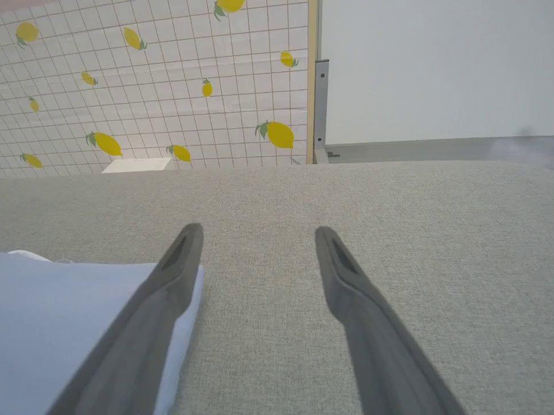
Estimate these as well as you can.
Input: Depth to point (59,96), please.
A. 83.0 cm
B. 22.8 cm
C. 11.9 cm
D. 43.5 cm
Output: A.
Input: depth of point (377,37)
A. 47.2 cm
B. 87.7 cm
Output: B.
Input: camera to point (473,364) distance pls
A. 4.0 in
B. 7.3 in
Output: B.
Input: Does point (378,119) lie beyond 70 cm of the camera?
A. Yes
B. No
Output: A.
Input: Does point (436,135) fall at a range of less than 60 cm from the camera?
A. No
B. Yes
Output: A.
